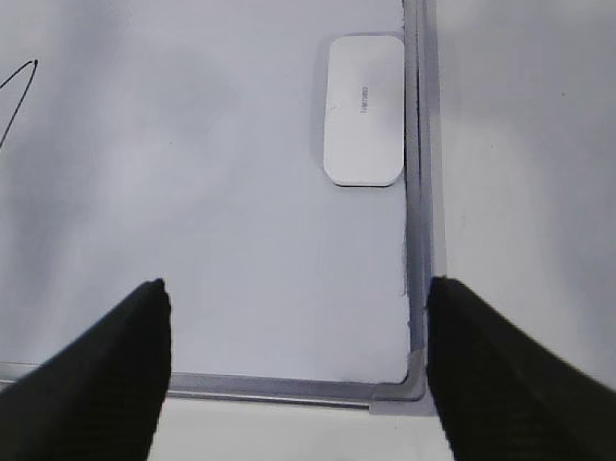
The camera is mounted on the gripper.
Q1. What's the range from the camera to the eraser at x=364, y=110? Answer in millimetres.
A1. 420

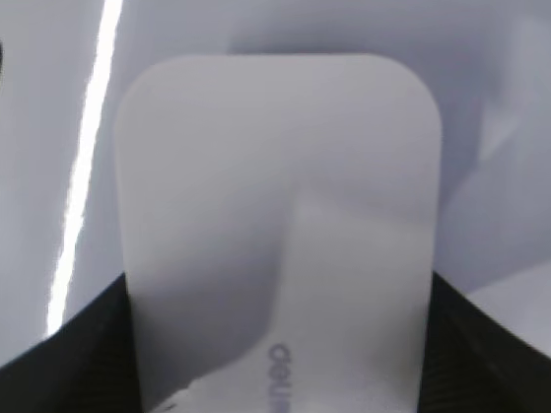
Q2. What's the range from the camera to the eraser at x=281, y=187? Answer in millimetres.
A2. 94

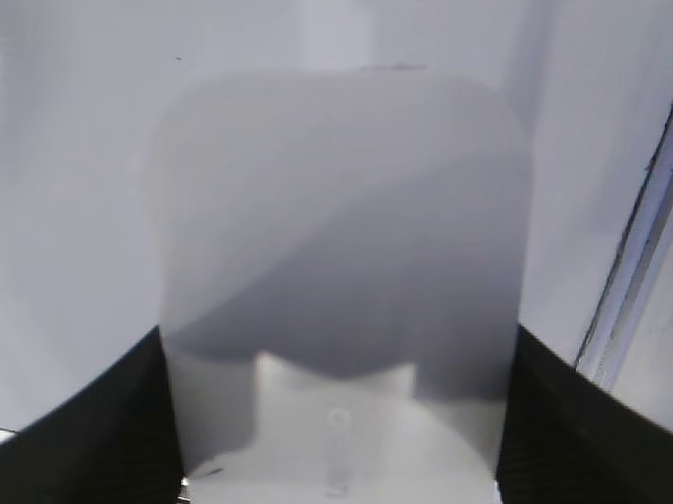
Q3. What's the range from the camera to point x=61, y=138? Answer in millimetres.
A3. 240

